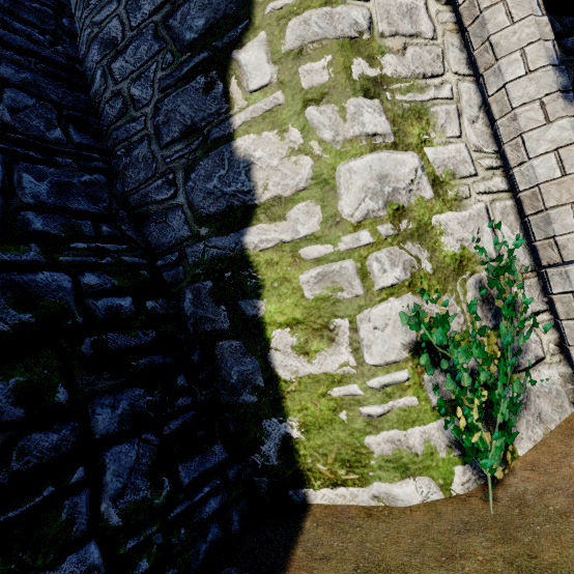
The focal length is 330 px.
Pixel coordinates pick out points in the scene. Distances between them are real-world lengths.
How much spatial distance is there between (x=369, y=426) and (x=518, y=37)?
371 centimetres

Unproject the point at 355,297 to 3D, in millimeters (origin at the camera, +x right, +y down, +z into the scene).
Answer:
(592, 90, 2870)

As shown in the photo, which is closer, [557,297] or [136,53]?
[557,297]

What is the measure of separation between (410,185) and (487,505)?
8.65 feet

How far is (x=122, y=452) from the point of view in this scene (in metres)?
2.54

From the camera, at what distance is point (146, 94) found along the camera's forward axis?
3.69 m

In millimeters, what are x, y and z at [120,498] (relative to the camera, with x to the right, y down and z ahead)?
(-1204, 1529, 2410)

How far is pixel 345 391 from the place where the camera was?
9.64 ft

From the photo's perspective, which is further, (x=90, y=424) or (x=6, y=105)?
(x=6, y=105)

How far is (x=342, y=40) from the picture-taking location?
2982 mm

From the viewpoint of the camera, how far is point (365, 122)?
294 centimetres

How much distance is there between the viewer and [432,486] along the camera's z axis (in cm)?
278

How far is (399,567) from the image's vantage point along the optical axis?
2233 mm

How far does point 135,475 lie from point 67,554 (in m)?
0.56

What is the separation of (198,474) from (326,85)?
3.68 metres

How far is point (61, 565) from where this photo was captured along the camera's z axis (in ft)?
6.70

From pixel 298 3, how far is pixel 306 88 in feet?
2.67

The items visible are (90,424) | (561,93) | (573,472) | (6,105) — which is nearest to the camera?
(90,424)

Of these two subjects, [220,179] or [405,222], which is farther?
[220,179]

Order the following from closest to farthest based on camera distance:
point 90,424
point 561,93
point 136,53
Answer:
point 90,424, point 561,93, point 136,53

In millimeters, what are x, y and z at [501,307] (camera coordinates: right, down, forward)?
(1723, 158, 2692)

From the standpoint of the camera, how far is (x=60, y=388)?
2.44m

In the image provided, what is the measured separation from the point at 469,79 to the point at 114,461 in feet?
15.7
